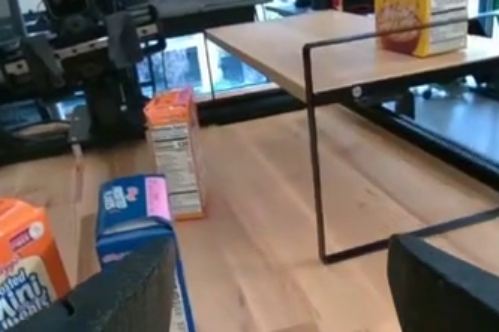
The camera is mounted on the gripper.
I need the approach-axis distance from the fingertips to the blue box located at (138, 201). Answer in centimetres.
Close to 15.2 centimetres.
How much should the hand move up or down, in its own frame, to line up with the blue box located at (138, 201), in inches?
You'd move 2.2 inches down.
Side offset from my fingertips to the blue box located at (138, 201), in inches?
Close to 2.7 inches to the left.
